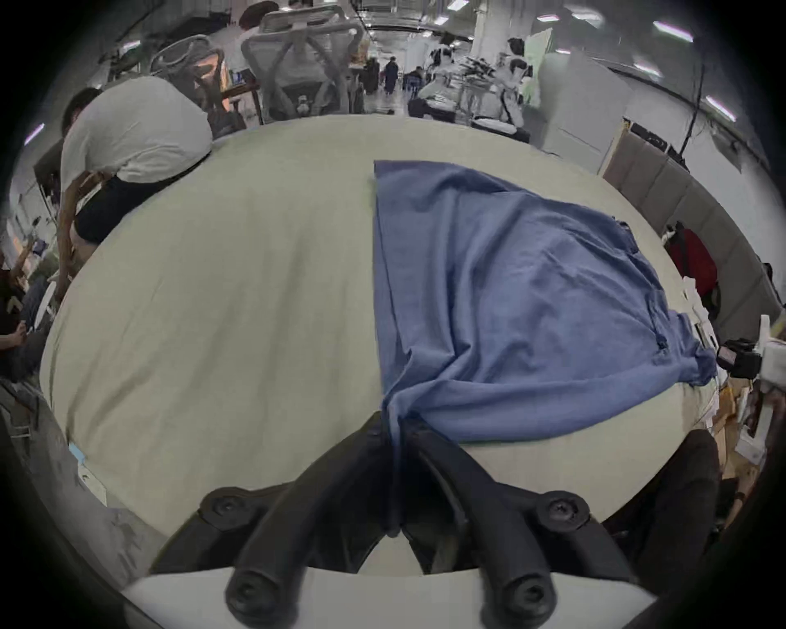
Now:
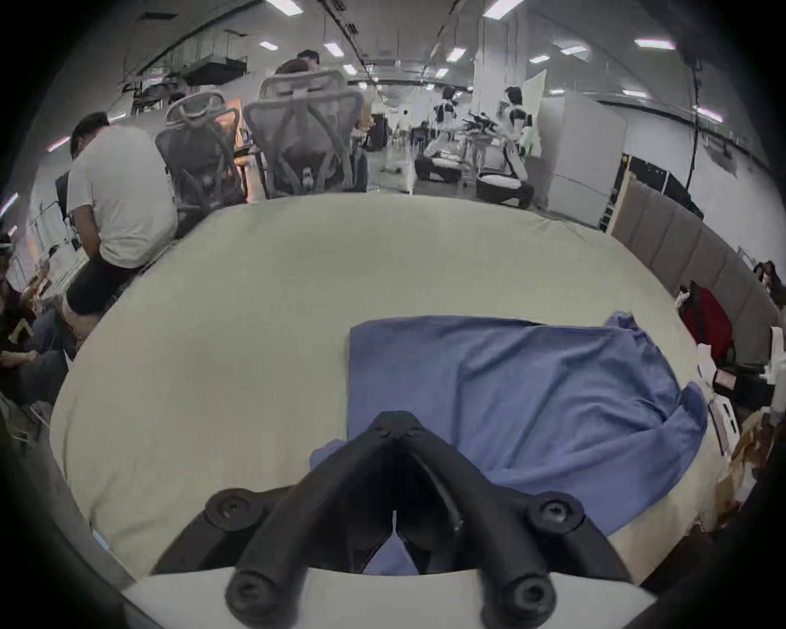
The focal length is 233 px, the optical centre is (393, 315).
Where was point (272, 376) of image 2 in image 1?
[289, 214]
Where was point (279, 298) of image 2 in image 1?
[292, 172]
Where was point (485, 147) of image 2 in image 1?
[482, 92]
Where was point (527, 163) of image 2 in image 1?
[524, 111]
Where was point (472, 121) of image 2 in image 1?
[470, 65]
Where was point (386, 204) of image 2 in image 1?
[388, 120]
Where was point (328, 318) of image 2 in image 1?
[341, 179]
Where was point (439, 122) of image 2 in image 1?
[435, 66]
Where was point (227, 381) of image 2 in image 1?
[242, 225]
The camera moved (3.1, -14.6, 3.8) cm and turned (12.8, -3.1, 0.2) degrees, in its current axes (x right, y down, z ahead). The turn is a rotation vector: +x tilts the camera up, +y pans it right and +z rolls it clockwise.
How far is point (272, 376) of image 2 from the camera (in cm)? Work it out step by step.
Same point in image 1: (289, 214)
Lens distortion: too large to triangulate
Depth by eye ~ 26.2 cm
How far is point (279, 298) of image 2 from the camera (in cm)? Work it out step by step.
Same point in image 1: (292, 172)
Lens distortion: too large to triangulate
Depth by eye ~ 37.0 cm
